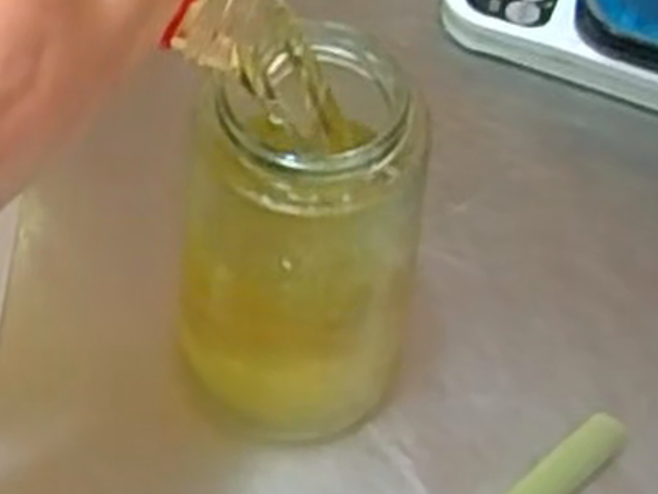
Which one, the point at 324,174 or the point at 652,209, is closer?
the point at 324,174

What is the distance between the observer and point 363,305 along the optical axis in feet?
1.23

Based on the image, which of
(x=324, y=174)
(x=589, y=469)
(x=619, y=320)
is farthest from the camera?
(x=619, y=320)

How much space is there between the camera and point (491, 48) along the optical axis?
528 mm

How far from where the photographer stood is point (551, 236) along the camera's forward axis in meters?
0.48

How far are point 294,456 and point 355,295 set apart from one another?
0.270 feet

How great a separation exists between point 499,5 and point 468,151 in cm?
7.0

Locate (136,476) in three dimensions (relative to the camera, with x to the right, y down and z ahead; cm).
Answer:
(-6.4, 7.6, 41.3)

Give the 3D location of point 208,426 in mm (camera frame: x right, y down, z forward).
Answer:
(-41, 61, 424)

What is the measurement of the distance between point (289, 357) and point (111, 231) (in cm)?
9.9

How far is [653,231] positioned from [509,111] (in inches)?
3.02

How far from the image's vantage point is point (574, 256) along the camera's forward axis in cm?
48.0

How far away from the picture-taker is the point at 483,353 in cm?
45.2

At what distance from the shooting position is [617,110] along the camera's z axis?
0.52 metres

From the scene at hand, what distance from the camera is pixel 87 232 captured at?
462mm

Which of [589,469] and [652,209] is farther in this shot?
[652,209]

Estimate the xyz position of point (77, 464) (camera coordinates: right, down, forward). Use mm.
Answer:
(-84, 73, 413)

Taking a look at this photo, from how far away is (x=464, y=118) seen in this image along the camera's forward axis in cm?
51.0

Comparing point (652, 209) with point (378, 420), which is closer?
point (378, 420)

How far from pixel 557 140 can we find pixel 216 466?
19.9 centimetres

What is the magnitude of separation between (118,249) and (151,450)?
0.08 m

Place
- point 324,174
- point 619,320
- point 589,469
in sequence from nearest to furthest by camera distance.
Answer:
point 324,174
point 589,469
point 619,320

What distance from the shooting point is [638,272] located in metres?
0.48
